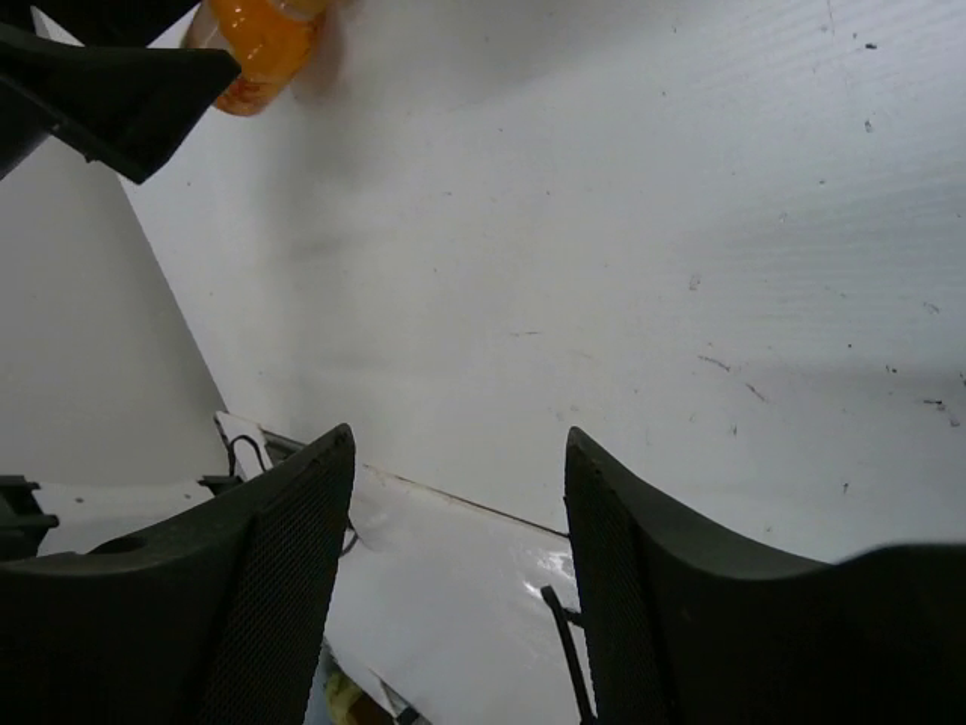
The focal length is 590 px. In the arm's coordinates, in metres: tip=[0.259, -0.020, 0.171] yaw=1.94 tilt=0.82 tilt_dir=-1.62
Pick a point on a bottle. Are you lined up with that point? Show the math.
Bottle: pixel (269, 37)
Going straight down, the gripper lands at: (740, 259)
Gap right in the picture: about -0.285 m
Gap up in the picture: about 0.068 m
Picture right, in the arm's axes = (cos(yaw), sin(yaw)) = (cos(1.94), sin(1.94)) = (-0.361, 0.933)
Picture up, in the arm's axes = (-sin(yaw), cos(yaw)) = (-0.933, -0.361)
Move = gap right * picture right + gap up * picture up = -0.285 * (-0.361, 0.933) + 0.068 * (-0.933, -0.361) = (0.039, -0.290) m
Target = tip + move = (0.259, -0.020) + (0.039, -0.290) = (0.298, -0.310) m
Distance to move = sqrt(0.039^2 + (-0.290)^2) = 0.293 m
Lined up (within 0.02 m)? 0.293 >= 0.02, so no
